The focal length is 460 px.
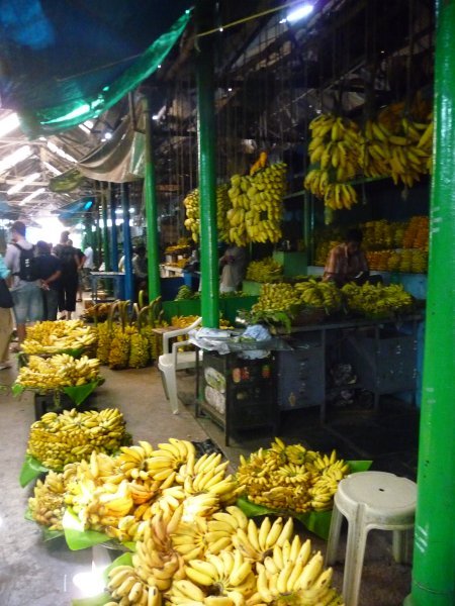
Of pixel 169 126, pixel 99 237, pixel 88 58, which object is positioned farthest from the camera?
pixel 99 237

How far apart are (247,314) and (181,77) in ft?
11.5

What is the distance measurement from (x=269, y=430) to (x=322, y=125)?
3065 millimetres

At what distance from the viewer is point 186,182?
9617mm

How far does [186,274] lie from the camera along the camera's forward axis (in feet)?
32.7

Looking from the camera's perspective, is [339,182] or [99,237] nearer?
[339,182]

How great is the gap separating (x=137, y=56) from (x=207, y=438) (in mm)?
3587

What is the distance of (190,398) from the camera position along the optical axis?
6027mm

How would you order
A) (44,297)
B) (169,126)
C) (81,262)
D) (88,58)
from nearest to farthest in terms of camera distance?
(88,58) < (169,126) < (44,297) < (81,262)

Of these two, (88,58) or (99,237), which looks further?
(99,237)

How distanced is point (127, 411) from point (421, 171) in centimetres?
414

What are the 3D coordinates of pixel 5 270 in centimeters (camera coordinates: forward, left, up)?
(682, 332, 49)

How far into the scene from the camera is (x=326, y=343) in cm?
537

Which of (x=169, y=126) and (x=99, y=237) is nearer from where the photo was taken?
(x=169, y=126)

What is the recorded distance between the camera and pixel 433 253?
1.96 m

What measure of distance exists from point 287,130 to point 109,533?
5926mm

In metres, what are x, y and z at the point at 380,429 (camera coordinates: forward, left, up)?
(4.90, -1.65, -1.36)

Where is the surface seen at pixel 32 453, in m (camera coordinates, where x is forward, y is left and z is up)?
(3.62, 1.54, -1.20)

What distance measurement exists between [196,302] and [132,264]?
3283 millimetres

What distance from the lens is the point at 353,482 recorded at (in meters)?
2.54

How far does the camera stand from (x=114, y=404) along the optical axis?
19.2 ft

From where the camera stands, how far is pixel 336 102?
11.6 feet

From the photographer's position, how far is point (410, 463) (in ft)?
13.6
